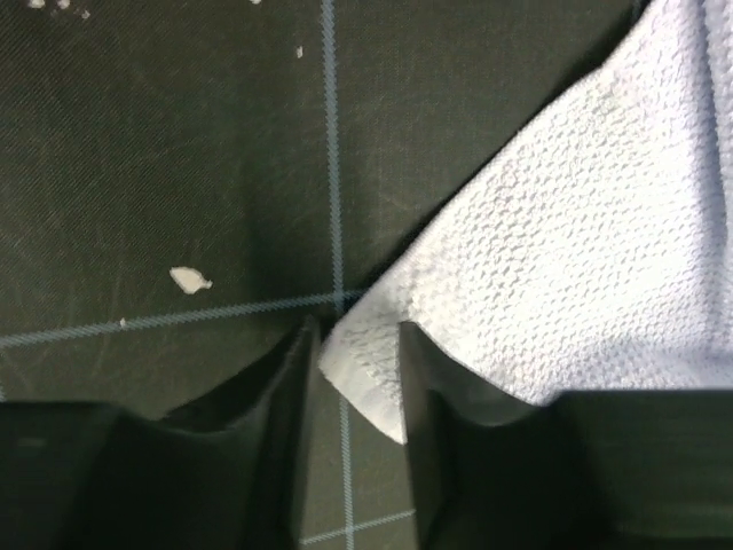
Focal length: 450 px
[request] Straight-line distance, the surface at <62, 177> to the surface at <190, 413>? Roughly is fine.
[reply] about 8 centimeters
[request] Which is nearer to us in this shot, the surface at <354, 59> or the surface at <387, 387>?
[reply] the surface at <354, 59>
[request] closer to camera: the surface at <190, 413> or the surface at <690, 22>?
[reply] the surface at <190, 413>
[request] Can you tell how far the surface at <243, 264> is from the camera? Roughly is fine.
[reply] about 14 centimeters
